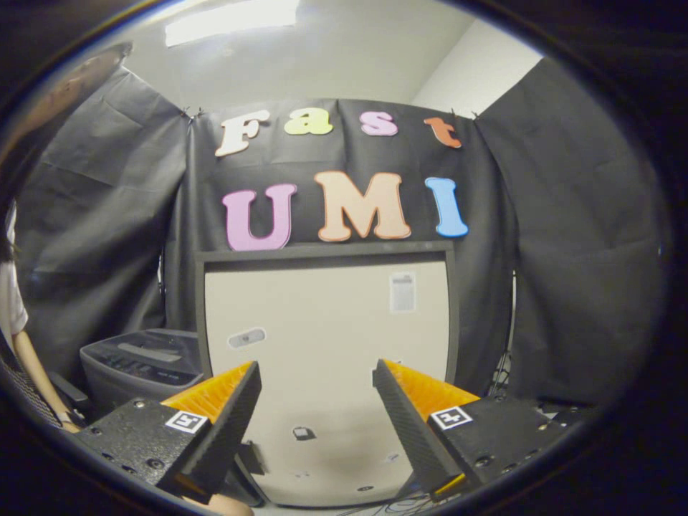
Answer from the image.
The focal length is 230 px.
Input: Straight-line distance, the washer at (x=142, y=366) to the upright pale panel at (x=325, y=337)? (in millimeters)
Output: 424 mm.
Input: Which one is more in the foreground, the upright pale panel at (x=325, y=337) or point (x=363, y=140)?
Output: The upright pale panel at (x=325, y=337).
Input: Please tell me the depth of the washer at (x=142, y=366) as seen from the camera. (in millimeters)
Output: 300 mm.
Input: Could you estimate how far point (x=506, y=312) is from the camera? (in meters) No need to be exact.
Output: 0.80 m.
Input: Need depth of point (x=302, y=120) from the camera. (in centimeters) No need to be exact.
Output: 90 cm.
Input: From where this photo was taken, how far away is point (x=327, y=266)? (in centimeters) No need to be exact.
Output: 30 cm.
